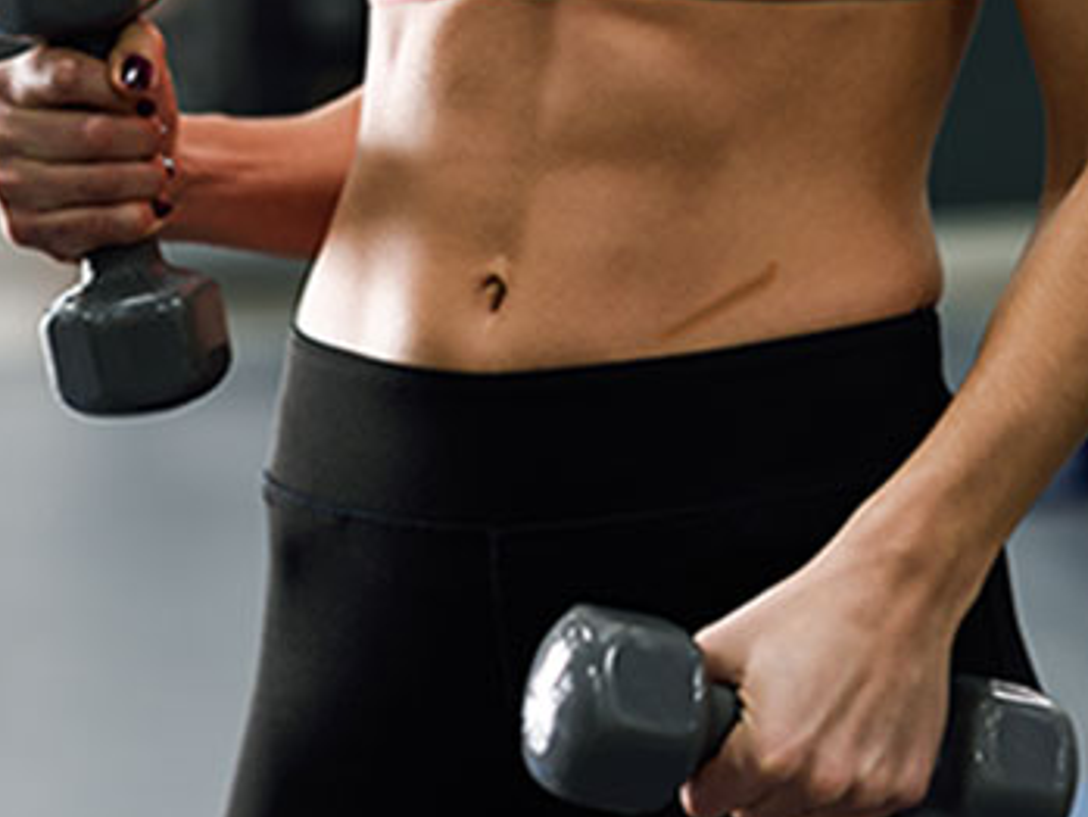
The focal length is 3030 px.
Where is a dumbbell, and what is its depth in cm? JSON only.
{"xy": [678, 718], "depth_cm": 110.8}
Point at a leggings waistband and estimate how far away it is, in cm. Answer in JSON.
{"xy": [603, 428], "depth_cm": 126.1}
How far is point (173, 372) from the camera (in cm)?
131.9
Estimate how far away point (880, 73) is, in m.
1.271
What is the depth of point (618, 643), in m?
1.126
